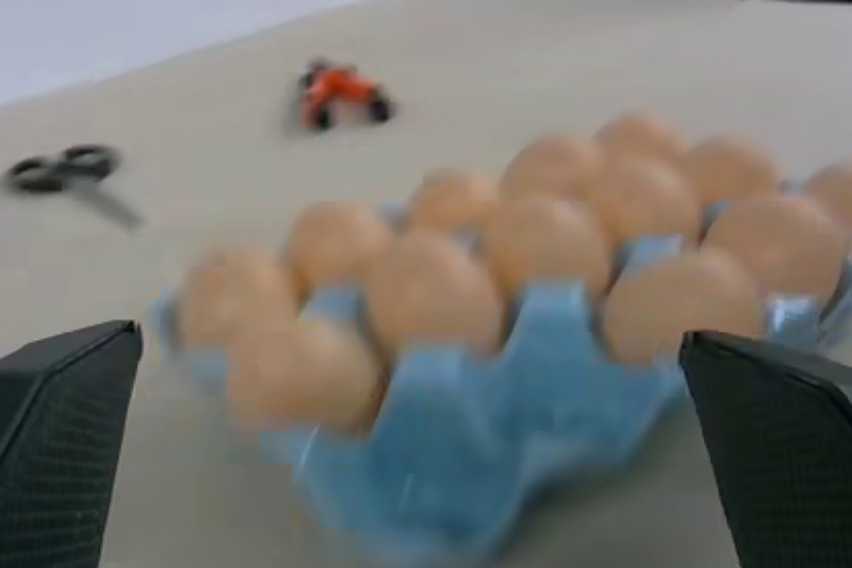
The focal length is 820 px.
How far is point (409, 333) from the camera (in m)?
0.220
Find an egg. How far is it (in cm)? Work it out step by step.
Position in the image: (692, 290)
Opposite edges: (599, 327), (756, 285)
Size in the image = sqrt((756 - 599)^2 + (327 - 285)^2) = 163 px
Real size ≈ 4.1 cm
Distance from the camera = focal length * real size / size in the image = 820 * 4.1 / 163 = 20.6 cm
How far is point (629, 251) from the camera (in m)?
0.254
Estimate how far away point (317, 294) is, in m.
0.254
